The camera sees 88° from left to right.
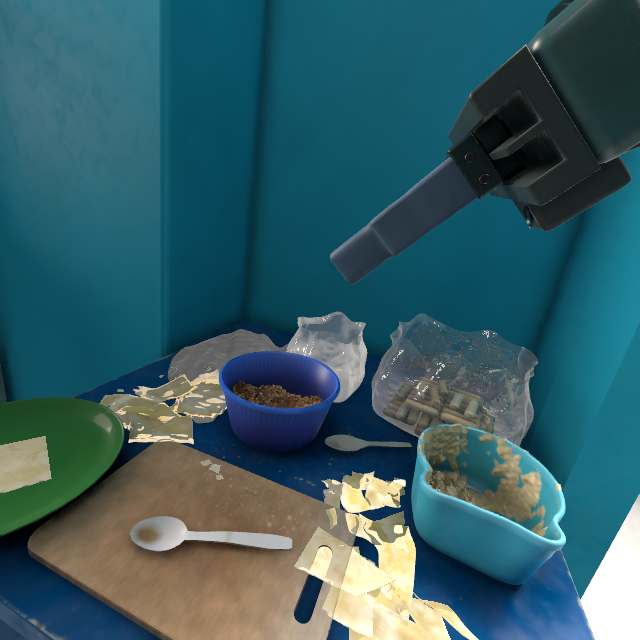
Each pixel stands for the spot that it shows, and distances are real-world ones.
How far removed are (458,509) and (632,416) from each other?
0.896 ft

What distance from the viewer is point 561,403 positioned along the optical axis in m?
0.490

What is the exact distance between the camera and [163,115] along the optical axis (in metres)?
0.491

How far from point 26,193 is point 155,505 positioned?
65.6 cm

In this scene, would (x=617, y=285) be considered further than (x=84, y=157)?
No

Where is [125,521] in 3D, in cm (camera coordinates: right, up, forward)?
(-16.6, -17.2, 28.2)

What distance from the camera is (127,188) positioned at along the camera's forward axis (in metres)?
0.543

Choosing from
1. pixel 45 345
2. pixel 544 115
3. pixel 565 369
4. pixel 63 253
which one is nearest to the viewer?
pixel 544 115

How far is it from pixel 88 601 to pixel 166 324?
1.390 feet

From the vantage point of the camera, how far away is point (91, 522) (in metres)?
0.277

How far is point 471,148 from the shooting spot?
0.453ft

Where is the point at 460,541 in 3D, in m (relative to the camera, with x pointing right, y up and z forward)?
(0.121, -0.191, 0.286)

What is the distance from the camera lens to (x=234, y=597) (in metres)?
0.239

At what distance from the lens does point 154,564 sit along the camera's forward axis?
0.253 m

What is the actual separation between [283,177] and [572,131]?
2.253ft

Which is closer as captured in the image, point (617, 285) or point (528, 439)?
point (617, 285)

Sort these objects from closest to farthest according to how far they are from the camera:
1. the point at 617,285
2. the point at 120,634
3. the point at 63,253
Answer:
the point at 120,634, the point at 617,285, the point at 63,253

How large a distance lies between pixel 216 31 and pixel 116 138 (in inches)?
9.47

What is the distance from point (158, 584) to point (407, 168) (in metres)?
0.691

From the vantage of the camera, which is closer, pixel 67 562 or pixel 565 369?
pixel 67 562

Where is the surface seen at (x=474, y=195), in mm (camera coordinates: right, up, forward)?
(68, 55, 145)

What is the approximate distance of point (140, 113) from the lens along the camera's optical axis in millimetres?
501

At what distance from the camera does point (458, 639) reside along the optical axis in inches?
9.51
